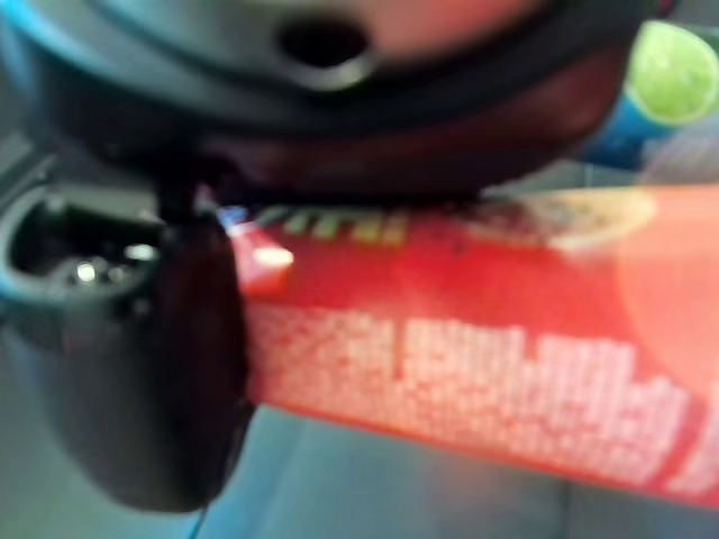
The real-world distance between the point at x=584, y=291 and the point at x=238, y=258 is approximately 69 mm.
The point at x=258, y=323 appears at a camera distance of 73 mm.
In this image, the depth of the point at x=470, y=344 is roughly 67 mm.
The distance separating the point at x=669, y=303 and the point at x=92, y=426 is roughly 107 mm.
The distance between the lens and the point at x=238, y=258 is 72 mm.
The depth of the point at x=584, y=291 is 63 mm.
